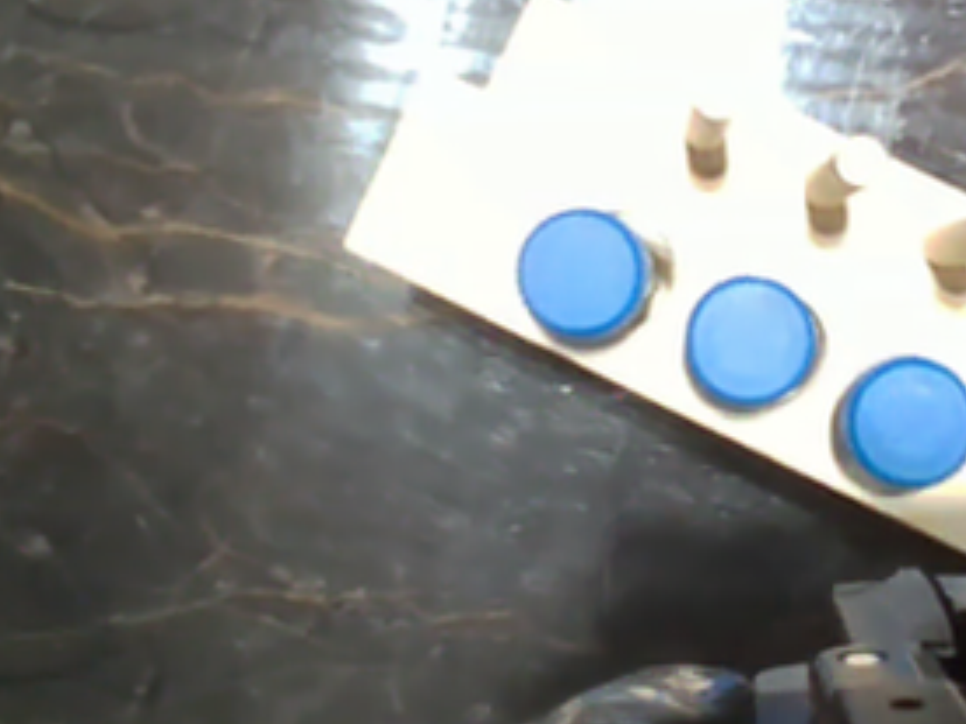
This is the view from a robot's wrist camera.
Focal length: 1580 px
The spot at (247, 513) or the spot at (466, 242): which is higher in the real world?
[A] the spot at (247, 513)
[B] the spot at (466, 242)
[B] the spot at (466, 242)
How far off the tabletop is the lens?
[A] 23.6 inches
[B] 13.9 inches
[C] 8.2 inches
[B] 13.9 inches
